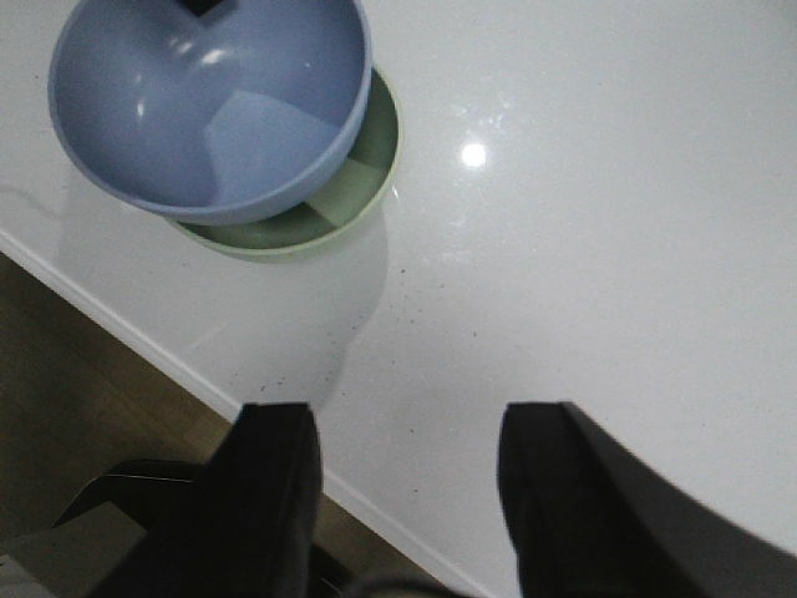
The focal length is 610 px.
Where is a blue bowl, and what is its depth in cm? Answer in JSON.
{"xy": [217, 115], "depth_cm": 34.4}
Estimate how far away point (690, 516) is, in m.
0.076
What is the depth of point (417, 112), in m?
0.387
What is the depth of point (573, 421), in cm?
9.9
